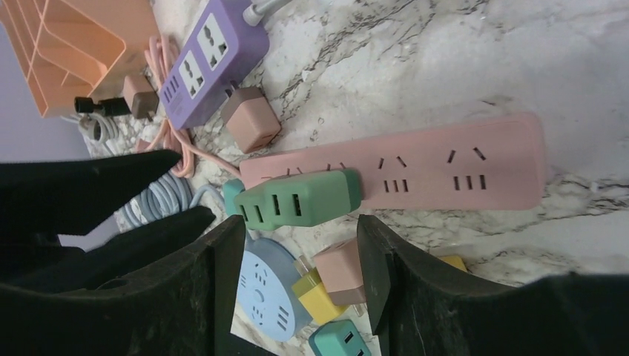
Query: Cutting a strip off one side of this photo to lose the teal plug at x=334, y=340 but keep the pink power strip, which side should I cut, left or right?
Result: left
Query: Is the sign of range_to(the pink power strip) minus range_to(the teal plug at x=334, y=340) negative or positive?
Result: negative
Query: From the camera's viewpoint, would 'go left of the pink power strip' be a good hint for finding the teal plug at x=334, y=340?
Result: yes
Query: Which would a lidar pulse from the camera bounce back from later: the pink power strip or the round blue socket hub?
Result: the round blue socket hub
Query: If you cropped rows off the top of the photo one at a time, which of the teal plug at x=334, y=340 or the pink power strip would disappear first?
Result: the pink power strip
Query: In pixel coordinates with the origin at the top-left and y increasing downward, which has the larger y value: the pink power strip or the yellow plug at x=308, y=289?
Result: the yellow plug
